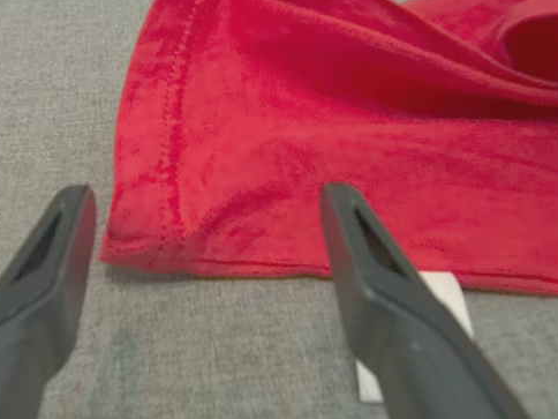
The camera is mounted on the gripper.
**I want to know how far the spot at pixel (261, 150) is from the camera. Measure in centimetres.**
About 15.0cm

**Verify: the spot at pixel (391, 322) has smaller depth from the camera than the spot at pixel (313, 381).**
Yes

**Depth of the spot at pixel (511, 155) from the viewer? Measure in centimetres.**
About 15.8cm

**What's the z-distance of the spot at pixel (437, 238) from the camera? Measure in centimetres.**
About 14.8cm

